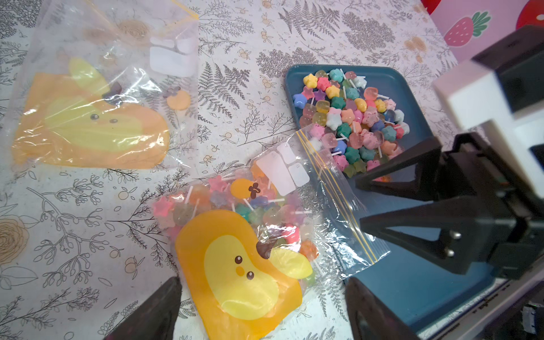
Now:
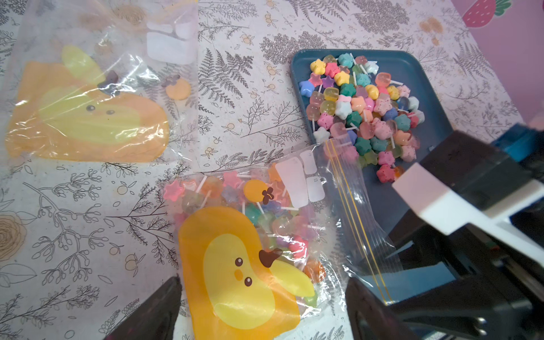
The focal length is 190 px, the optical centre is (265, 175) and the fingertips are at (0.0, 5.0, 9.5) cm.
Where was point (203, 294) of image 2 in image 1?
[208, 294]
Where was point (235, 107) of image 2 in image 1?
[232, 117]
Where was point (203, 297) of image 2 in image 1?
[208, 297]
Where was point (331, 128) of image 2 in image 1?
[323, 138]
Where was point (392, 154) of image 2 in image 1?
[379, 163]
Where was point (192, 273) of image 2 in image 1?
[193, 275]
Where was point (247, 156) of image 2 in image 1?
[244, 164]
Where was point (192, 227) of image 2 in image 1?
[188, 234]
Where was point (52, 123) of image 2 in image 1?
[57, 130]
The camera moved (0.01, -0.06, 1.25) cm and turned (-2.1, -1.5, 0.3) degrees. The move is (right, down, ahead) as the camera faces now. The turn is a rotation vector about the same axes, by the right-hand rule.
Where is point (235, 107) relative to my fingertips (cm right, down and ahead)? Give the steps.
Match in image 1: (232, 117)
Lens distortion: small
Corrected for the turn = (232, 117) rotated by (2.1, 1.5, -0.3) degrees = (236, 110)
Disparity in y = 110 - 107 = 3 px, too small to triangulate
Depth ≈ 24.6 cm
Right of the camera ≈ -3.9 cm
Down from the camera ≈ -8.3 cm
Offset = (right, down, depth) - fingertips = (-3.9, -8.3, 24.6) - (0.0, 5.0, 9.5) = (-3.9, -13.3, 15.1) cm
Between the fingers? no
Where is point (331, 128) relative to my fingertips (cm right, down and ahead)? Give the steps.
Match in image 1: (323, 138)
Lens distortion: small
Corrected for the turn = (323, 138) rotated by (2.1, 1.5, -0.3) degrees = (329, 130)
Disparity in x = 329 - 331 = -2 px, too small to triangulate
Depth ≈ 24.9 cm
Right of the camera ≈ 8.7 cm
Down from the camera ≈ -5.8 cm
Offset = (right, down, depth) - fingertips = (8.7, -5.8, 24.9) - (0.0, 5.0, 9.5) = (8.7, -10.8, 15.4) cm
Between the fingers? no
